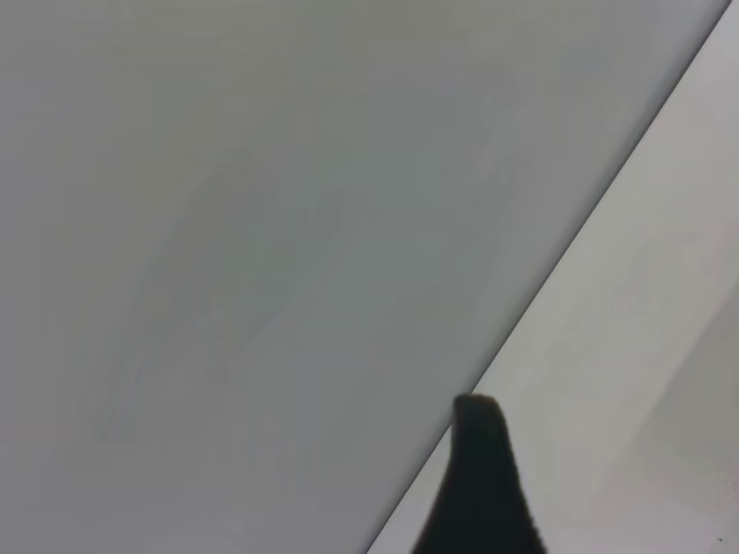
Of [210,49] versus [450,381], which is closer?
[210,49]

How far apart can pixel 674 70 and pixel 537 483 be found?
0.428m

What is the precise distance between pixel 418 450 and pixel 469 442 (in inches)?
25.46

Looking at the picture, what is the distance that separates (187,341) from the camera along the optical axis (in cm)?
54.8

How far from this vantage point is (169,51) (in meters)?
0.472

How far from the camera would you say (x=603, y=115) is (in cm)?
68.9

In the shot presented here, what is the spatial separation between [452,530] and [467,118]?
556mm

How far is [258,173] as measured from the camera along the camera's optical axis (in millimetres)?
526

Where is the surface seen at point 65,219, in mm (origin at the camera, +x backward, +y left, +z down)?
(-478, 209, -44)

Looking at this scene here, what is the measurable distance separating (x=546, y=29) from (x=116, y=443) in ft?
1.622

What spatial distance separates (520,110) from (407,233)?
15.1cm

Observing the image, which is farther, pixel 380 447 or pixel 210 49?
pixel 380 447

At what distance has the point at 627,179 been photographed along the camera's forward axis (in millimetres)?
712

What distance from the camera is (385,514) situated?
744 millimetres

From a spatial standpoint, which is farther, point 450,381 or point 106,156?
point 450,381

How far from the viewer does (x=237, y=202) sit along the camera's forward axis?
1.725 feet

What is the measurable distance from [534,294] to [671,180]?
17.0cm

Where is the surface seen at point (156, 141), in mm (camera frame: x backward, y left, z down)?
(-482, 150, -98)

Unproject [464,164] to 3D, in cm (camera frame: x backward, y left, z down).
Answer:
(-62.6, -7.7, -10.7)

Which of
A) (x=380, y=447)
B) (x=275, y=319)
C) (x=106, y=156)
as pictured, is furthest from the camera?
(x=380, y=447)

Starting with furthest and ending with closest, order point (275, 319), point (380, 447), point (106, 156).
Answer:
1. point (380, 447)
2. point (275, 319)
3. point (106, 156)

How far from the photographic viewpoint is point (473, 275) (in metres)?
0.683

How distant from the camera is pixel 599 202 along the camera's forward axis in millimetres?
718
